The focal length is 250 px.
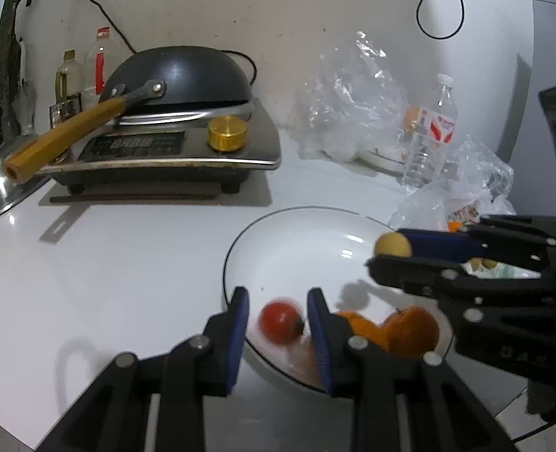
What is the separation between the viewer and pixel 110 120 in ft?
0.75

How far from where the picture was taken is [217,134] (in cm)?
21.8

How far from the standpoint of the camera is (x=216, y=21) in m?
0.46

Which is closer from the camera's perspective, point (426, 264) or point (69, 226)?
point (426, 264)

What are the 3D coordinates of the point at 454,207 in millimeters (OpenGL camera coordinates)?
(272, 30, -314)

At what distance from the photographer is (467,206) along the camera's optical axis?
31.9 cm

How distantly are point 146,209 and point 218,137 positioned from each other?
11.8cm

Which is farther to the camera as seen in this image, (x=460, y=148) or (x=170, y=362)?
(x=460, y=148)

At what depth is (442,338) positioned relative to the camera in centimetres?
13.2

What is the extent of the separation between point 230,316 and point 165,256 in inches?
5.26

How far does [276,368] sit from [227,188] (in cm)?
23.3

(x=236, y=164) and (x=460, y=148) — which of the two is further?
(x=460, y=148)

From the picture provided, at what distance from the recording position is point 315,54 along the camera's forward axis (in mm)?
534

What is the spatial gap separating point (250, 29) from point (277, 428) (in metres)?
0.71

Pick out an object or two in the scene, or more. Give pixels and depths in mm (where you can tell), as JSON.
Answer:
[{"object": "induction cooker", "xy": [172, 149], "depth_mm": 229}, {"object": "white plate", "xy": [278, 223], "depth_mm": 216}, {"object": "round yellow-brown fruit", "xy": [392, 245], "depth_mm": 132}, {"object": "water bottle", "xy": [432, 133]}, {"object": "small red tomato", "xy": [280, 323], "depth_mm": 115}, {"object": "upturned black wok", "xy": [180, 76], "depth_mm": 300}]

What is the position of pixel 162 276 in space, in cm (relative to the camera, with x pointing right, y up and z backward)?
(-9.2, -4.0, -18.2)

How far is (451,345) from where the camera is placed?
15.1 cm

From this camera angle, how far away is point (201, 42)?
19.02 inches
